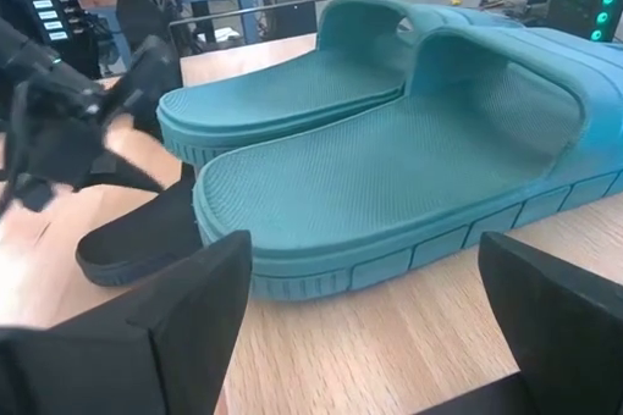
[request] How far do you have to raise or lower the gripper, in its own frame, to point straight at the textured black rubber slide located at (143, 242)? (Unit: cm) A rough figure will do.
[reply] The up/down move of the end effector in its own frame that lines it up with the textured black rubber slide located at (143, 242) is 10 centimetres down.
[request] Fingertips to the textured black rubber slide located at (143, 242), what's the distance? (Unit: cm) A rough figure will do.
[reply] The fingertips are 28 centimetres from the textured black rubber slide located at (143, 242).
